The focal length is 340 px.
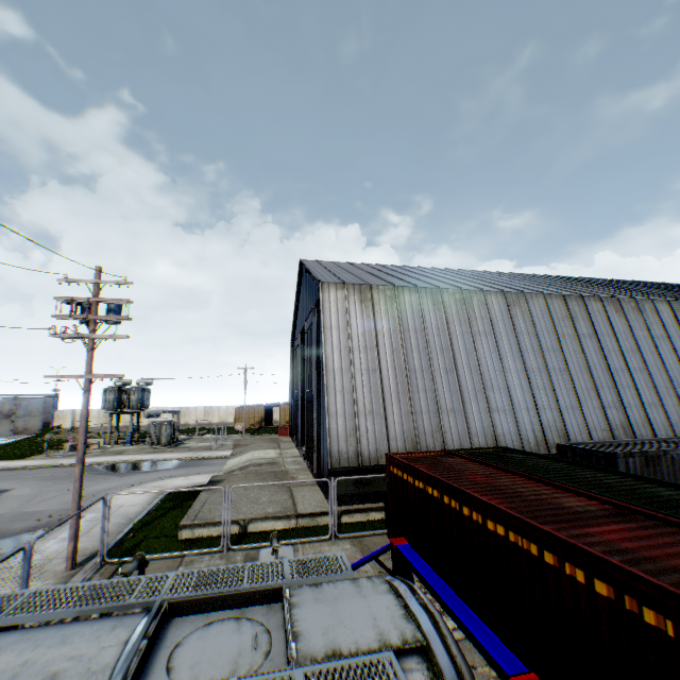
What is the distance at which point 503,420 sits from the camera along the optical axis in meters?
17.8

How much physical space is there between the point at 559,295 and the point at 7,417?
241 ft

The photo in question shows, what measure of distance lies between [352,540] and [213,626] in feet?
32.4

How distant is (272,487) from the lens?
1792 centimetres

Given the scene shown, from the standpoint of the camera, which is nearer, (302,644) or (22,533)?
(302,644)

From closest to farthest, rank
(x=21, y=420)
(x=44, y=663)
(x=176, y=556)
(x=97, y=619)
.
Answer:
(x=44, y=663)
(x=97, y=619)
(x=176, y=556)
(x=21, y=420)

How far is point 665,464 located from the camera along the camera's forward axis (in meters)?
12.7

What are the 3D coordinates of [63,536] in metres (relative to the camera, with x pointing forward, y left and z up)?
(13.30, 10.82, -7.67)

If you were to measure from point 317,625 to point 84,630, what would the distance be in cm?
237

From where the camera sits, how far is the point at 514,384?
18812mm

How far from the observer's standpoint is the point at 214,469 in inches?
1021

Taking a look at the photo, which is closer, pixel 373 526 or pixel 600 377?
pixel 373 526

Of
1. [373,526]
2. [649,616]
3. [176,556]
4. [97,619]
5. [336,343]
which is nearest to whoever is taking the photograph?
[97,619]

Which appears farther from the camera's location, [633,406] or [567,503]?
[633,406]

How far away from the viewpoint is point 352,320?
18.3 m

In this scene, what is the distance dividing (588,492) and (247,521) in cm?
1152

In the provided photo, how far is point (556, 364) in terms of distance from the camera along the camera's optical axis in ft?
65.2

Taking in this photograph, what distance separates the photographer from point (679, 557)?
4.89m

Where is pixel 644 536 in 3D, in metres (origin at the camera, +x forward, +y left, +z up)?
(5.60, -5.02, -3.23)

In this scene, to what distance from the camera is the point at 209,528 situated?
1311 centimetres

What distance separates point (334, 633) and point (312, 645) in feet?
0.81

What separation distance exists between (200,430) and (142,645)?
55.9 m

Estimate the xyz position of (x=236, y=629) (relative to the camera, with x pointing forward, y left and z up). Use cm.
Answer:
(362, 110, -309)
